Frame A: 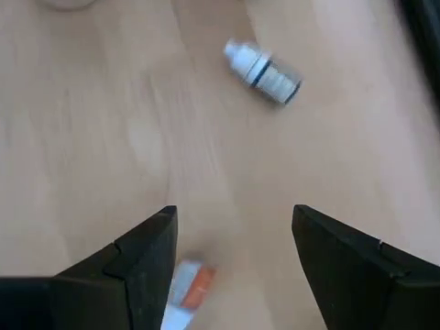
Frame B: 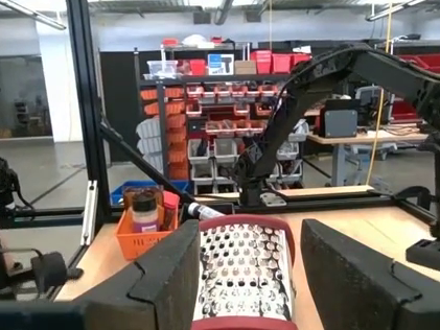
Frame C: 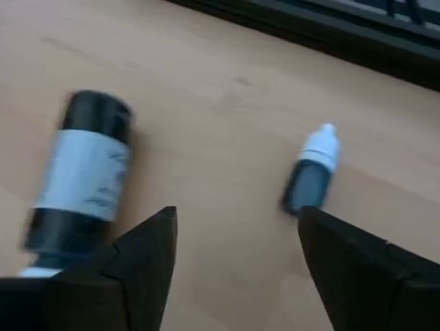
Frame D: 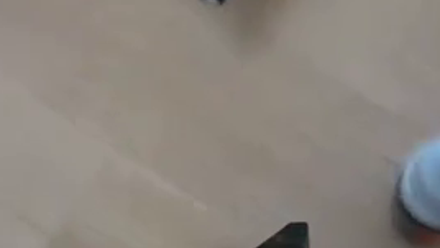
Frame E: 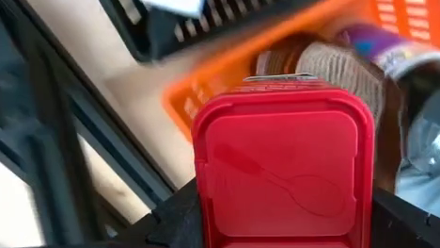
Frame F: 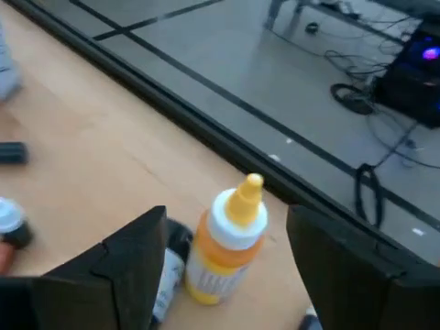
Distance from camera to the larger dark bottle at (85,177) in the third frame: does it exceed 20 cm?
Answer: No.
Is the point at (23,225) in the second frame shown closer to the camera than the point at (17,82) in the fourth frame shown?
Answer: No.
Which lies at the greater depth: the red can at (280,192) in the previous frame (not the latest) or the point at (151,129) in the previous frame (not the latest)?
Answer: The point at (151,129) in the previous frame (not the latest).
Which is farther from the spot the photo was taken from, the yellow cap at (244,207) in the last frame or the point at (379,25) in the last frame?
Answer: The point at (379,25) in the last frame.
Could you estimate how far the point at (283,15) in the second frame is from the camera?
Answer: 500.9 cm.
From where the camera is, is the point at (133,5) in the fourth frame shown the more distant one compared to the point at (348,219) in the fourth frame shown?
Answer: Yes.
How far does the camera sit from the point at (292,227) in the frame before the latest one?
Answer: 7.9 cm.
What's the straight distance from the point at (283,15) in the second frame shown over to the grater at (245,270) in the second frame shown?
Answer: 523.8 cm.
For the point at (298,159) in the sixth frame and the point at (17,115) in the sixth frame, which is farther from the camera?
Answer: The point at (298,159) in the sixth frame.
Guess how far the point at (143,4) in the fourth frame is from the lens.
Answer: 17.8 cm.
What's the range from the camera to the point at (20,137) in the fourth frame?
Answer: 17.1 cm.
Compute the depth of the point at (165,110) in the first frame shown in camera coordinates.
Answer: 17.3 cm.
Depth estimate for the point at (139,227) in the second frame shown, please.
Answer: 62.9 cm.
